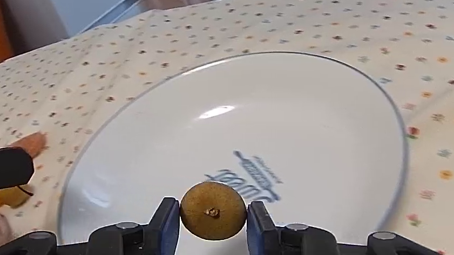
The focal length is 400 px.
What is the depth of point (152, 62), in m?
0.433
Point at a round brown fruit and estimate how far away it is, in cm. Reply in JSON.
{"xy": [214, 210], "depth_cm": 13.5}
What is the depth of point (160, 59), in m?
0.434
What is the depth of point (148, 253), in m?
0.097
